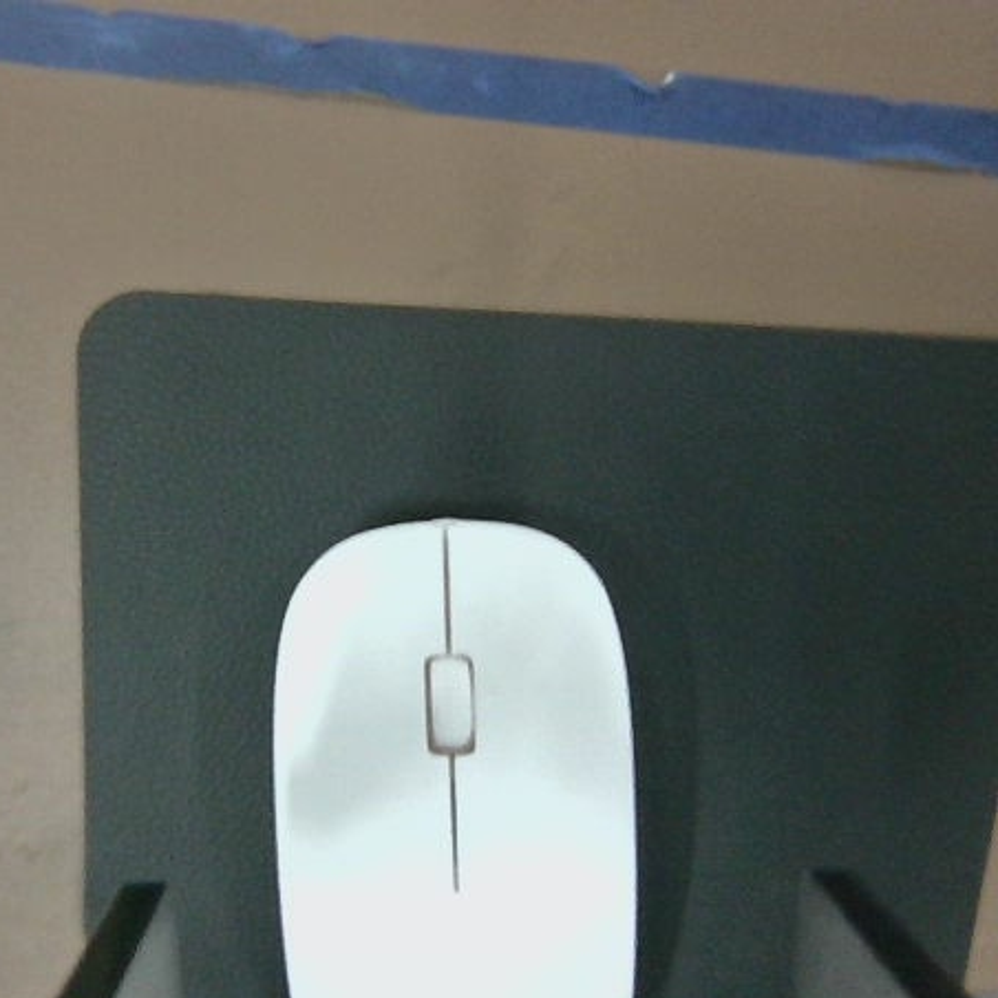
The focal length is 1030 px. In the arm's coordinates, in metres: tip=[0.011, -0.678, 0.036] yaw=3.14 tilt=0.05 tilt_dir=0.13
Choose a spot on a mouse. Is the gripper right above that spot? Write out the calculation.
Mouse: at (455, 776)
Where the gripper would land: (479, 888)
Error right in the image ≈ -0.003 m
Error up in the image ≈ 0.019 m
Image right, in the arm's axes = (cos(yaw), sin(yaw)) = (cos(3.14), sin(3.14)) = (-1.000, 0.002)
Image up, in the arm's axes = (-sin(yaw), cos(yaw)) = (-0.002, -1.000)
Move = error right · image right + error up · image up = -0.003 · (-1.000, 0.002) + 0.019 · (-0.002, -1.000) = (0.003, -0.019) m
Goal = tip + move = (0.011, -0.678) + (0.003, -0.019) = (0.014, -0.697) m
Distance to move = √(0.003² + (-0.019)²) = 0.019 m
Lined up (within 0.02 m)? 0.019 < 0.02, so yes
